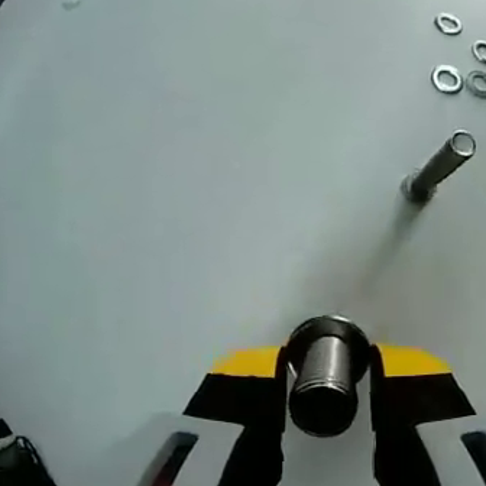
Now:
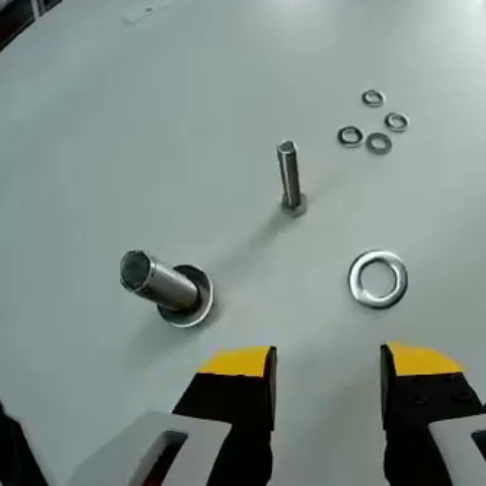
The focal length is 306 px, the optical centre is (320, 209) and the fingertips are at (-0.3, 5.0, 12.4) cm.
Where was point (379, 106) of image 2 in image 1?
[459, 34]
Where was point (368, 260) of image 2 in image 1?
out of view
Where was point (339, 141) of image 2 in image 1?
[435, 89]
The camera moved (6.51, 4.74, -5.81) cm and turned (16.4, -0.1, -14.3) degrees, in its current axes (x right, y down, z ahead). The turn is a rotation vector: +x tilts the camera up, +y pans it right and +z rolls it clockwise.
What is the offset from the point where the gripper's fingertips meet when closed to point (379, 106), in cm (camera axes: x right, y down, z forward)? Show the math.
Match in image 1: (459, 34)
Lens distortion: too large to triangulate
Depth ≈ 25.0 cm
Right of the camera ≈ 5.1 cm
Down from the camera ≈ -8.9 cm
Offset = (right, down, depth) − fingertips = (5.1, -8.9, 25.0) − (-0.3, 5.0, 12.4) = (5.4, -13.9, 12.6) cm
Is that point where the fingertips would close? no
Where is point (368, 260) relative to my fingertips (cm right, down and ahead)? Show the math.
Match in image 1: out of view, so can't triangulate
Depth ≈ 18.9 cm
Right of the camera = (x − centre x) × depth ÷ focal length = (368 − 320) × 18.9 ÷ 306 = 3.0 cm
Down from the camera = (y − centre y) × depth ÷ focal length = (260 − 209) × 18.9 ÷ 306 = 3.1 cm
Offset = (right, down, depth) − fingertips = (3.0, 3.1, 18.9) − (-0.3, 5.0, 12.4) = (3.3, -1.9, 6.5) cm
Is that point where the fingertips would close? no
